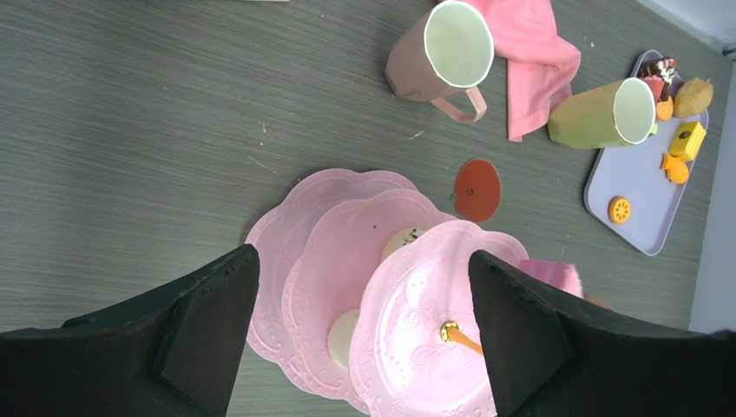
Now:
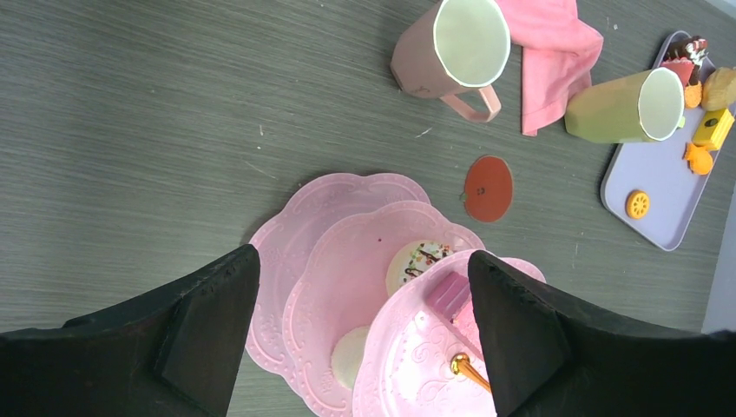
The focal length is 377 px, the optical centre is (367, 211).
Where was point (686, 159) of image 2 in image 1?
[664, 168]
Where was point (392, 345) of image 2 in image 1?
[386, 306]
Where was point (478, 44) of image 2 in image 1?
[465, 51]
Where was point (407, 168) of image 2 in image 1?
[400, 168]
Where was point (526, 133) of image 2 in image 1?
[512, 139]
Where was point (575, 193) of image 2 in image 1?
[560, 197]
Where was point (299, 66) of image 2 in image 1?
[300, 70]
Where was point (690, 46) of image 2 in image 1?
[660, 63]
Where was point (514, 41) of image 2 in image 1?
[498, 53]
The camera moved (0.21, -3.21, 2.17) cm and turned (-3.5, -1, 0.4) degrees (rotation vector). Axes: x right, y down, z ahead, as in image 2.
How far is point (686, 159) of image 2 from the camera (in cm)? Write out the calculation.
Match in image 1: (664, 168)
Lens distortion: small
With the camera's turn undone = (664, 168) rotated by (3.5, 1, -0.4) degrees = (677, 142)
Parallax in y = 142 - 159 = -17 px
Pixels from centre = 142 - 211 = -69 px
Depth = (focal length × move down - pixels from centre × move ahead) / parallax = (377 × (-3.21) - (-69) × 2.17) / (-17) = (-1210.17 - (-149.73)) / (-17) = -1060.44 / (-17) = 62.4 cm
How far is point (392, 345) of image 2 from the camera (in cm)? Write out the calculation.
Match in image 1: (386, 306)
Lens distortion: small
With the camera's turn undone = (386, 306) rotated by (3.5, 1, -0.4) degrees = (393, 282)
Parallax in y = 282 - 345 = -63 px
Pixels from centre = 282 - 211 = 71 px
Depth = (focal length × move down - pixels from centre × move ahead) / parallax = (377 × (-3.21) - 71 × 2.17) / (-63) = (-1210.17 - 154.07) / (-63) = -1364.24 / (-63) = 21.7 cm
